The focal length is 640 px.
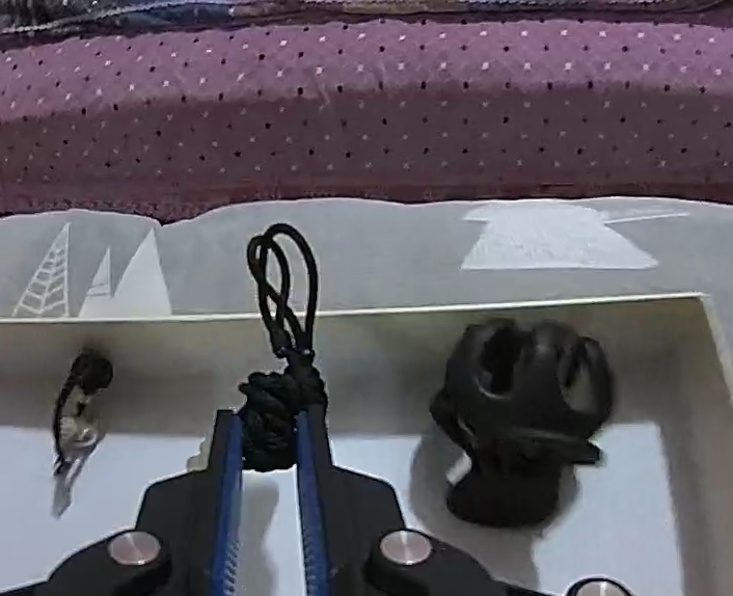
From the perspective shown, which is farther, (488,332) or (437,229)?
(437,229)

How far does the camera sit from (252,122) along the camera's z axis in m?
0.80

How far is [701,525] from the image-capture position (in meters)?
0.15

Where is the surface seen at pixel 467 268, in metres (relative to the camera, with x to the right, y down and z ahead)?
(0.035, -0.010, 0.219)

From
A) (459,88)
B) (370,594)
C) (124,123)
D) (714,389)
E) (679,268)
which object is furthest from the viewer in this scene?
(124,123)

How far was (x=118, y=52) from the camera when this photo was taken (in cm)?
80.8

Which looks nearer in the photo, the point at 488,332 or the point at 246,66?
the point at 488,332

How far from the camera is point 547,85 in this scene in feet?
2.39

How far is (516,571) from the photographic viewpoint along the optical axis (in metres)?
0.16

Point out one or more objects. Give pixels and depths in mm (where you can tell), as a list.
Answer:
- black knotted cord (287, 304)
- tray (710, 349): 159 mm
- black beaded bracelet (523, 398)

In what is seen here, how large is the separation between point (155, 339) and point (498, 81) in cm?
66.0

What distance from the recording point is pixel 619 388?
0.593ft

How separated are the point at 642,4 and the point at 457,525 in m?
0.78

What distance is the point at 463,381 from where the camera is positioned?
0.520 feet

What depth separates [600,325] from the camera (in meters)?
0.17

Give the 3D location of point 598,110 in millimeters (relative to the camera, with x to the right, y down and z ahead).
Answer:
(297, -227, 741)

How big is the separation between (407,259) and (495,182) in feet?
2.15

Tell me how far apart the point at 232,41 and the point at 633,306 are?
0.75 m
